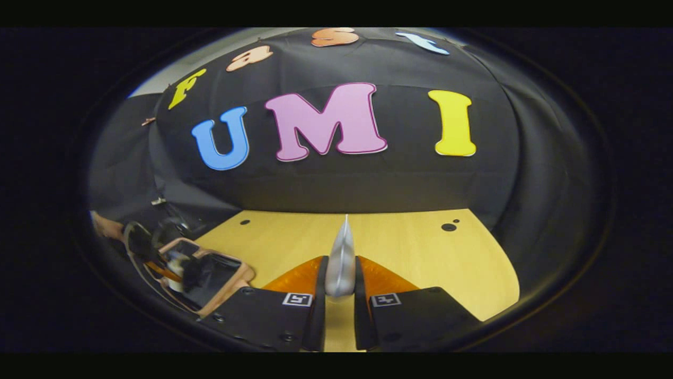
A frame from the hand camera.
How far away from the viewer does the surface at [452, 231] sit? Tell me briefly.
The surface at [452, 231] sits 43.7 centimeters from the camera.
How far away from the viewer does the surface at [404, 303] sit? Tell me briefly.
The surface at [404, 303] sits 5.5 centimeters from the camera.
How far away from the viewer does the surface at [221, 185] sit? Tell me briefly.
The surface at [221, 185] sits 61.5 centimeters from the camera.
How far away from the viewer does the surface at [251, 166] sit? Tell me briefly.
The surface at [251, 166] sits 61.1 centimeters from the camera.
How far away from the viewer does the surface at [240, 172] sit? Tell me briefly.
The surface at [240, 172] sits 63.3 centimeters from the camera.
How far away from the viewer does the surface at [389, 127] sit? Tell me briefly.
The surface at [389, 127] sits 46.0 centimeters from the camera.
